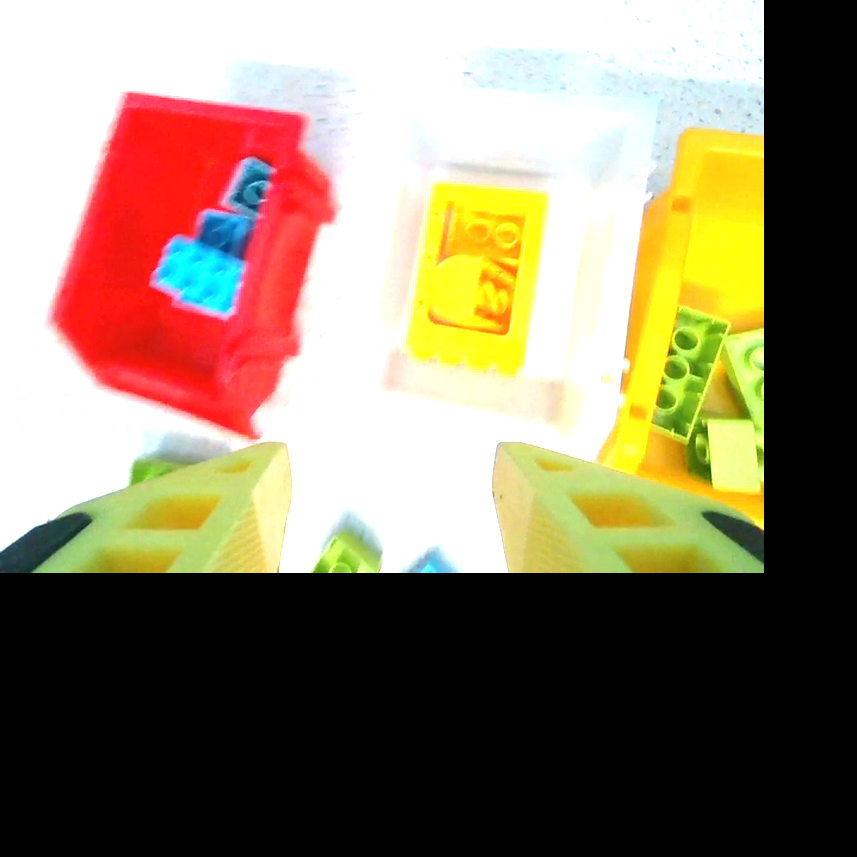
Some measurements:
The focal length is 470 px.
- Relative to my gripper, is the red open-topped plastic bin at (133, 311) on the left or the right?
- Left.
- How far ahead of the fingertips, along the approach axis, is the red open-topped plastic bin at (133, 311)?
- ~19.7 cm.
